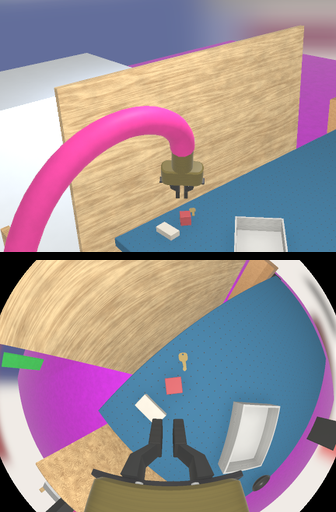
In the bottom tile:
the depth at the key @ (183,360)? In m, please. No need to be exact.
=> Close to 0.23 metres.
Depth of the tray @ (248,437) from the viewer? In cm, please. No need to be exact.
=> 22 centimetres or so.
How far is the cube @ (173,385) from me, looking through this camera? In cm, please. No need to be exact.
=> Its depth is about 21 centimetres.
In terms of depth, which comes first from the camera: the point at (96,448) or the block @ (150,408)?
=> The closer one is the block @ (150,408).
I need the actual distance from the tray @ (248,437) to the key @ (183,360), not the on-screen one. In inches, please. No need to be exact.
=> roughly 10 inches
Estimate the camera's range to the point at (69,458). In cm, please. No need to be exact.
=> Depth: 23 centimetres.
